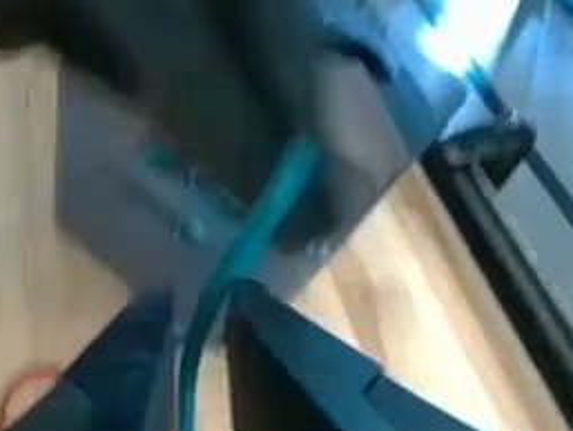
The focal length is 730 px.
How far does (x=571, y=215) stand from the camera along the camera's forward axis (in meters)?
2.116

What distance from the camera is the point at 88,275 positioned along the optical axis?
32.8 centimetres

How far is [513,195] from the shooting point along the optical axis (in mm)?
2099

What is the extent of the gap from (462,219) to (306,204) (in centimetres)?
33.7

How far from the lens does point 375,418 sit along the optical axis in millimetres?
68

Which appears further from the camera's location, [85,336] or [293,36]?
[85,336]

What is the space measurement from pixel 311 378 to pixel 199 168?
2.33 inches

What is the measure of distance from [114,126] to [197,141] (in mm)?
176

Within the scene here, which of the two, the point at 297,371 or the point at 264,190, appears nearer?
the point at 297,371

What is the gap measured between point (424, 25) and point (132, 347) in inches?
105.32

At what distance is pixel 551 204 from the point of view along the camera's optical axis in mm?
2126

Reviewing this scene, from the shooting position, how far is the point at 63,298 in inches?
12.37

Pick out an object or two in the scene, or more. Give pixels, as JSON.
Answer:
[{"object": "teal rubber band", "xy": [250, 233]}]

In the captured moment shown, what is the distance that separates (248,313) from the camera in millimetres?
92

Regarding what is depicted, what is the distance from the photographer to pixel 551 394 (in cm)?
39.0

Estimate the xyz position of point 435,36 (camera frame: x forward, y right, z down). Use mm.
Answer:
(2594, 492, -612)

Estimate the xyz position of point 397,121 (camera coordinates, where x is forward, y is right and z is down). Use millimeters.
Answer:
(407, 57, -51)

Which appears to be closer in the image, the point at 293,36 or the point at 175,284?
the point at 293,36
